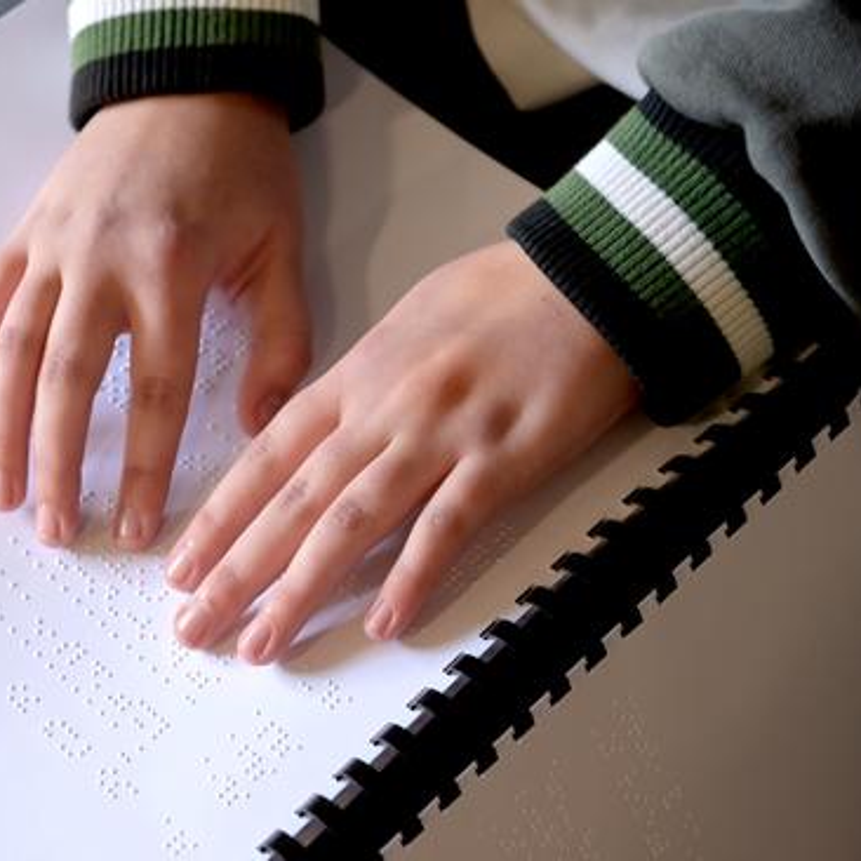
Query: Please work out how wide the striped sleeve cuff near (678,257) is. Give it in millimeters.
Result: Around 83 mm across.
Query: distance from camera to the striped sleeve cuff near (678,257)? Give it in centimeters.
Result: Somewhere near 91.7 cm.
